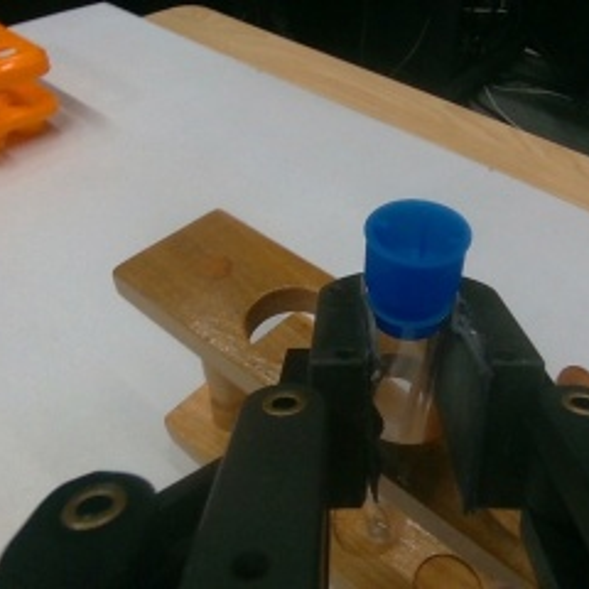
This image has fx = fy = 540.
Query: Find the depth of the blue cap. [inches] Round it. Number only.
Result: 3
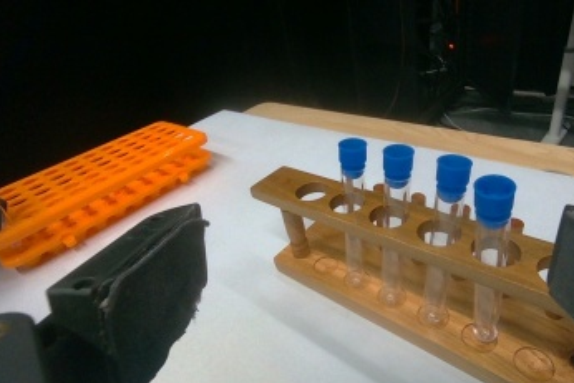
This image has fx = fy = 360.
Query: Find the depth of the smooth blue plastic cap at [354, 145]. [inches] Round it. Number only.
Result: 8
